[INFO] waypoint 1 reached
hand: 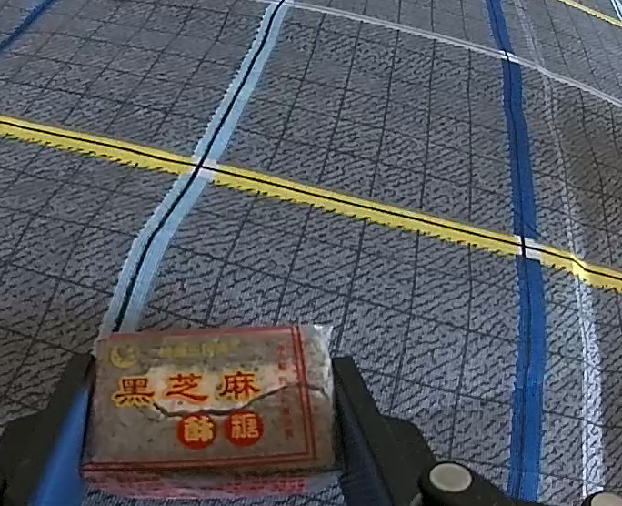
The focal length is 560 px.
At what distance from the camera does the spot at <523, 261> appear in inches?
It's 6.5 in away.
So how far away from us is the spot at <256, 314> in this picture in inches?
I'd estimate 5.5 in.
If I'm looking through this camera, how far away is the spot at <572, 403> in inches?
5.4 in, roughly.
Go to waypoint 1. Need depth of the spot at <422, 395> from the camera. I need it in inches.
About 5.2 in from the camera.
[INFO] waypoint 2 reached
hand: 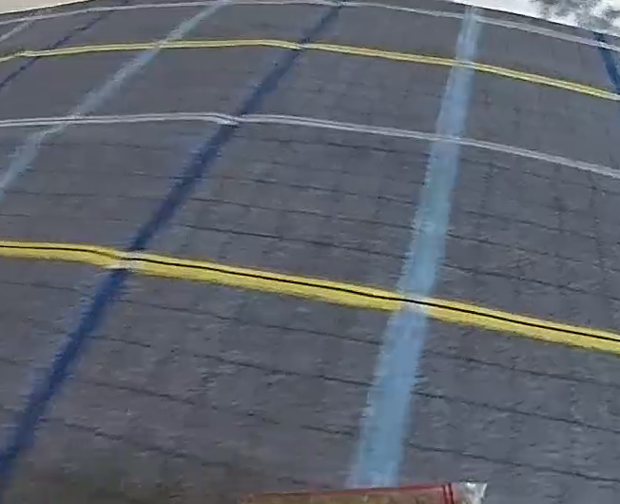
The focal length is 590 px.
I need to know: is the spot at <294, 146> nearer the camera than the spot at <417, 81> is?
Yes
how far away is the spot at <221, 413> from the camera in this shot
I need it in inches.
It's about 6.2 in away.
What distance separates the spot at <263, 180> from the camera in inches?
Looks like 9.7 in.
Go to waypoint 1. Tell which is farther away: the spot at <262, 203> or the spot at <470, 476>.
The spot at <262, 203>.
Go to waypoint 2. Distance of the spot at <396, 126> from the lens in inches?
It's 11.1 in away.
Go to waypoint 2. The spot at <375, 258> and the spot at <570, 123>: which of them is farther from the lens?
It's the spot at <570, 123>.
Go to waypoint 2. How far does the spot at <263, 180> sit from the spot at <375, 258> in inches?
Somewhere around 2.6 in.
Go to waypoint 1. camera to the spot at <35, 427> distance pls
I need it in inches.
Looks like 3.3 in.
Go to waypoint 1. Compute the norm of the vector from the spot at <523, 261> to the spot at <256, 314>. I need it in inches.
Looks like 3.3 in.
